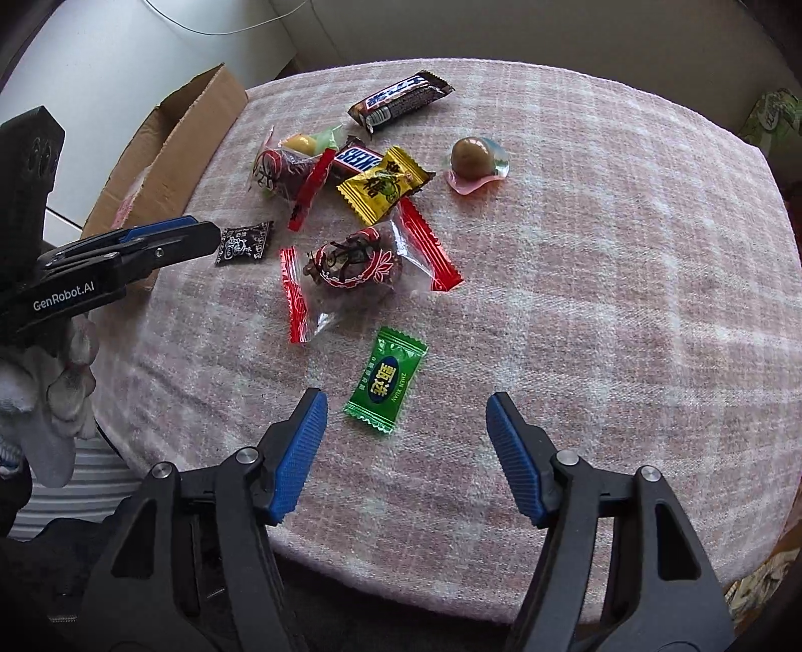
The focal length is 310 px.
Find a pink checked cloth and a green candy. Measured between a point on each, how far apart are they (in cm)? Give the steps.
Pink checked cloth: at (630, 293), depth ~ 13.4 cm
Green candy: at (396, 354), depth ~ 14.6 cm
Offset in the image plane ~ 13.0 cm
Depth offset = 14.6 - 13.4 = 1.2 cm
Distance = sqrt(offset in the image plane**2 + depth offset**2) = sqrt(13.0**2 + 1.2**2) = 13.1 cm
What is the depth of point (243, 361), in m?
0.17
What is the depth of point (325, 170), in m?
0.17
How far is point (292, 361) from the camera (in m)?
0.16
